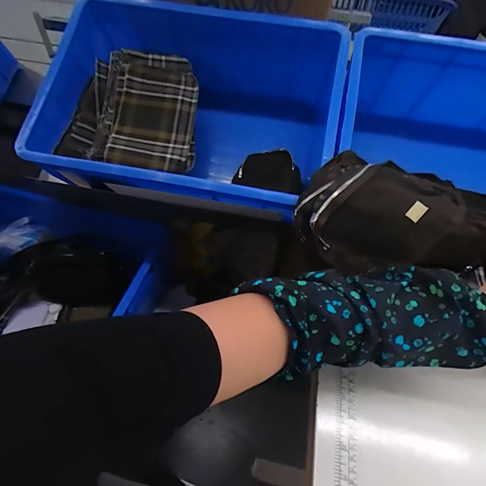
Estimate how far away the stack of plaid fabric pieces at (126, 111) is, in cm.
62.8
